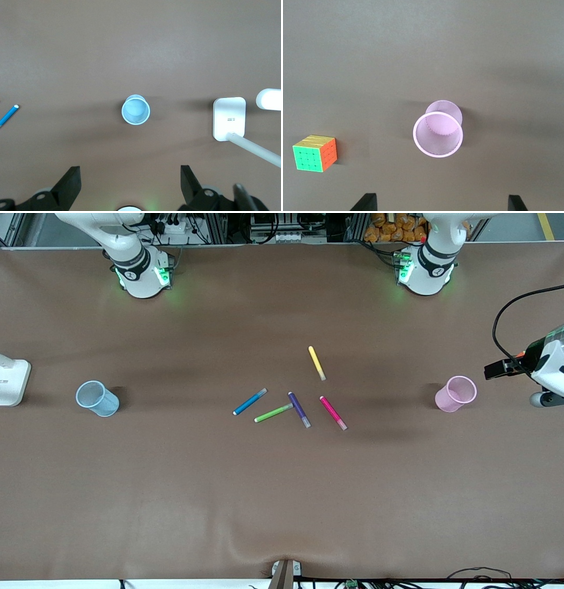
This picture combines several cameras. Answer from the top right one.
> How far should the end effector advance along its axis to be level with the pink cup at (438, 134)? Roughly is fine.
0.33m forward.
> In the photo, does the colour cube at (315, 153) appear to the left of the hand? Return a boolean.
True
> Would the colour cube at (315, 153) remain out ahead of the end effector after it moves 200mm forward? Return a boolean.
True
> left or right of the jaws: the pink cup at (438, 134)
Left, that's it.
